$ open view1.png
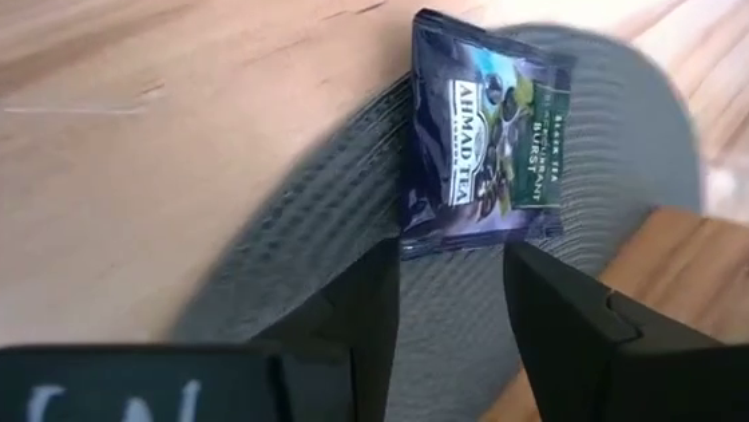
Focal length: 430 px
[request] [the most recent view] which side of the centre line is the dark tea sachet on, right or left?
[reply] right
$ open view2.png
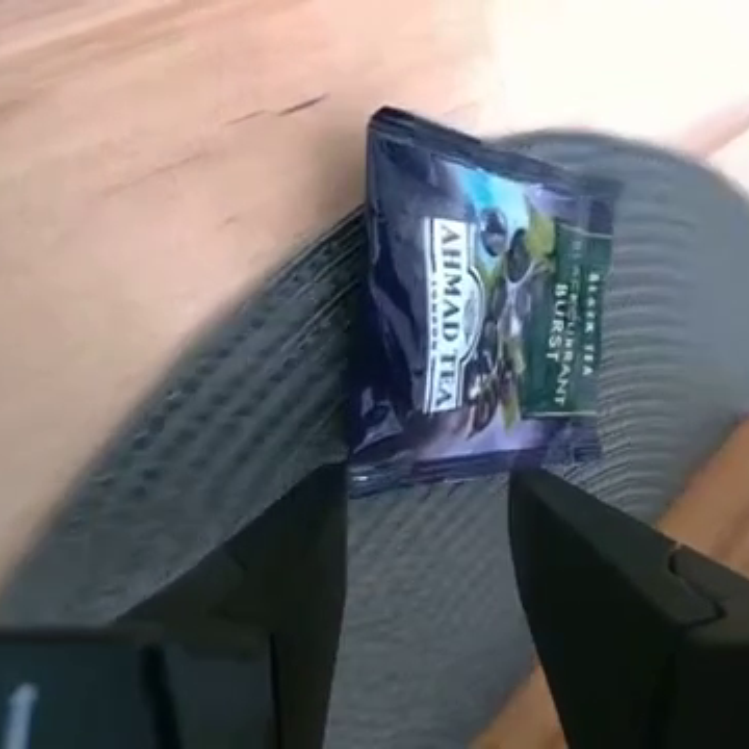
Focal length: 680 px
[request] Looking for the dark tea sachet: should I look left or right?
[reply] right
